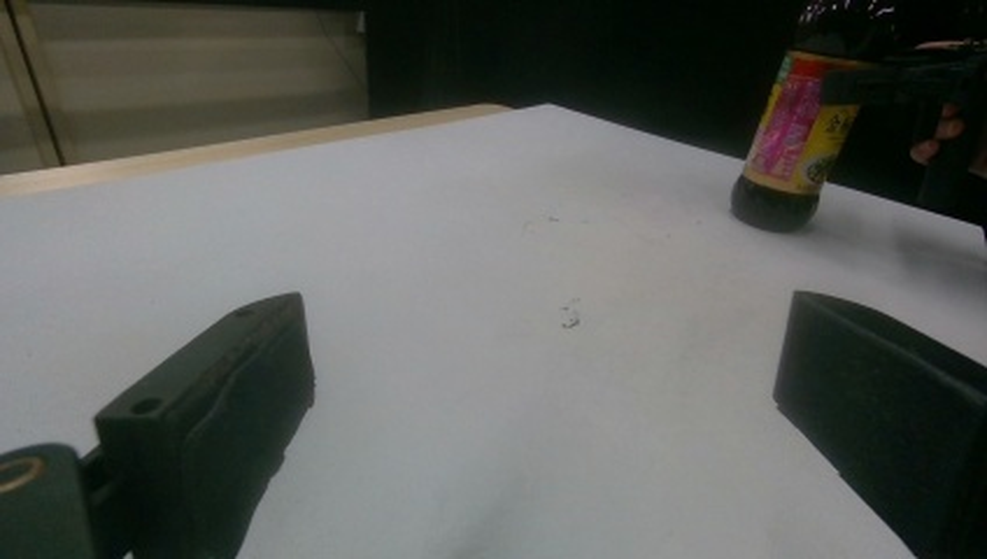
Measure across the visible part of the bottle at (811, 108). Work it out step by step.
Physical span: about 5.8 cm
Edges: (772, 93), (850, 123)
Apparent span = sqrt((850 - 772)^2 + (123 - 93)^2) = 84 px
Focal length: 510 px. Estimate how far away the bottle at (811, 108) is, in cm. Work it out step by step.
Depth = focal length * physical span / apparent span = 510 * 5.8 / 84 = 35.2 cm
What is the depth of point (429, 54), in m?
1.28
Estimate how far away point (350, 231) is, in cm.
32.7
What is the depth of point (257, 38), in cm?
147.3
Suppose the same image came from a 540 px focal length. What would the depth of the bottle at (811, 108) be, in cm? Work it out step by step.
Depth = focal length * physical span / apparent span = 540 * 5.8 / 84 = 37.3 cm
